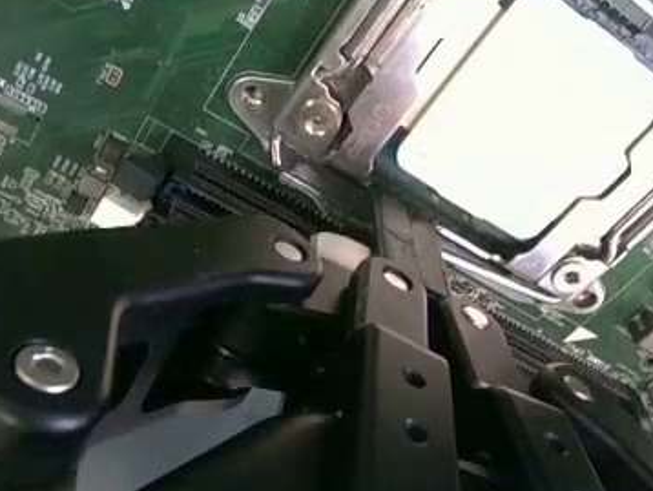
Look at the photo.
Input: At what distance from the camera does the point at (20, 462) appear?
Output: 2.7 inches
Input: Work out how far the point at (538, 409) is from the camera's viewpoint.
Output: 3.9 inches
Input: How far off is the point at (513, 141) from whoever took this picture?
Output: 5.7 inches
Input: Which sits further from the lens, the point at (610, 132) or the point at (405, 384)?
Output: the point at (610, 132)
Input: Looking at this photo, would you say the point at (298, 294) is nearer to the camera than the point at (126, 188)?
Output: yes
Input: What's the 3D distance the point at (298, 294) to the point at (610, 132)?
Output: 3.0 inches
